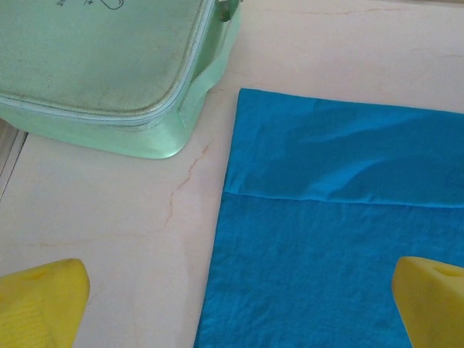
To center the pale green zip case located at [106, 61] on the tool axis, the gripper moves 111 millimeters left and 36 millimeters up.
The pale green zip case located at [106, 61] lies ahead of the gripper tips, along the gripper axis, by 199 millimeters.
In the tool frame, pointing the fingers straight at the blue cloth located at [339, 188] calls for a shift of 100 millimeters right and 82 millimeters down.
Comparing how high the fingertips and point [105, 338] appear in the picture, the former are higher.
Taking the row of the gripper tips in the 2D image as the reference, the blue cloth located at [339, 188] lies above it.
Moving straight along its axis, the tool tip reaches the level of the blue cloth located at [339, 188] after 188 millimeters.
